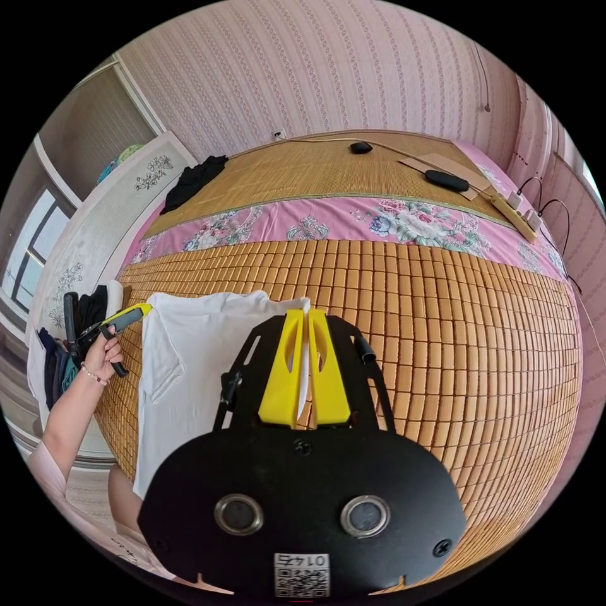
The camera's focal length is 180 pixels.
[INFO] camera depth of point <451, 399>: 7.6 inches
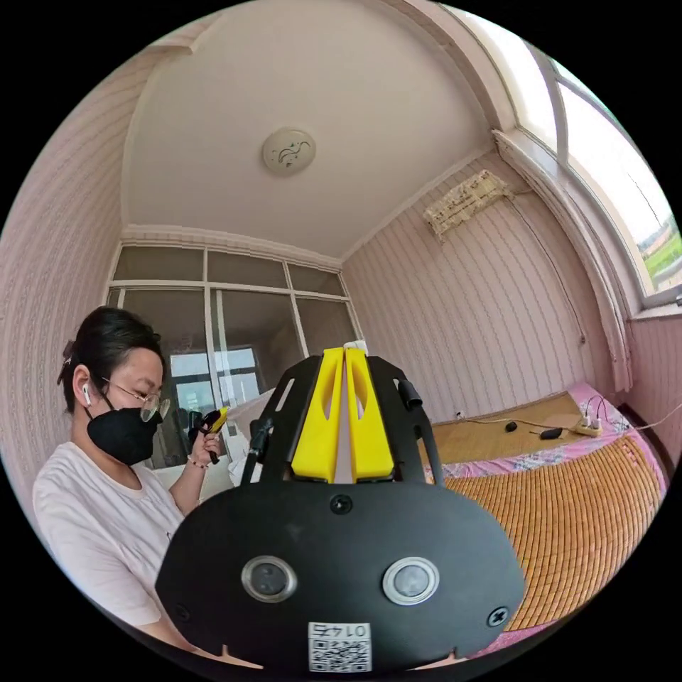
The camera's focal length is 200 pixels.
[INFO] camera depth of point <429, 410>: 88.0 inches
